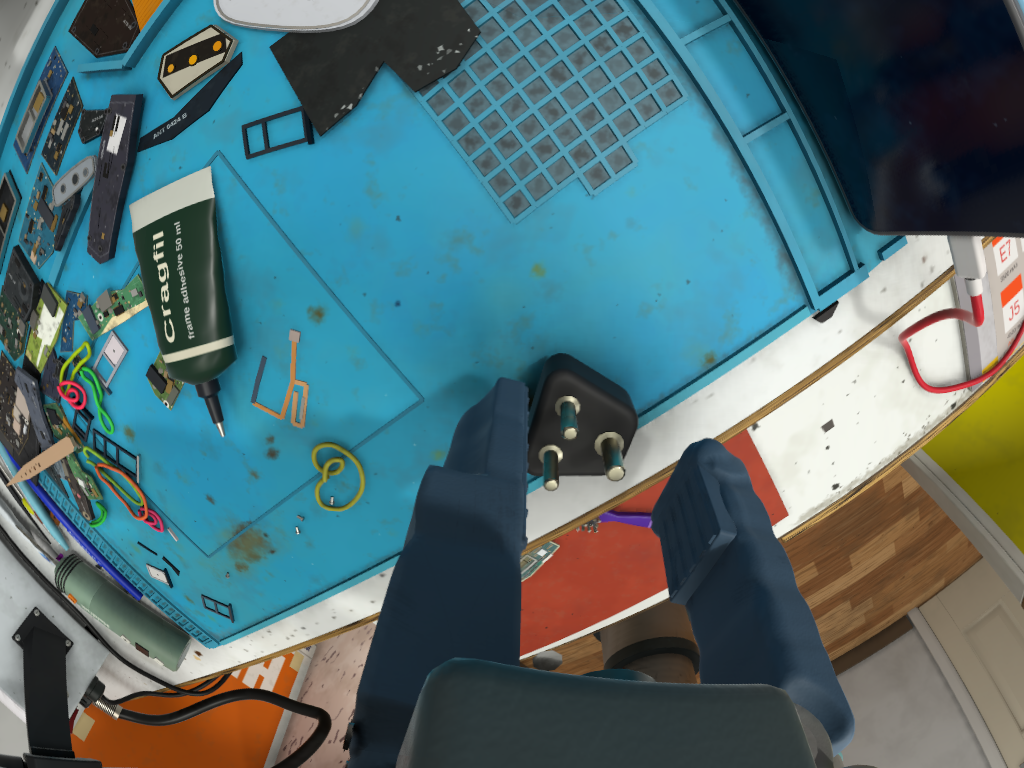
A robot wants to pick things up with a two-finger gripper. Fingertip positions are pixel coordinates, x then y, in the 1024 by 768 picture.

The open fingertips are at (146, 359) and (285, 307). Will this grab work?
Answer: Yes

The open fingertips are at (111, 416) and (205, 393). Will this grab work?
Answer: No

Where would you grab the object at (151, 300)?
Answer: [[148, 327], [256, 299]]

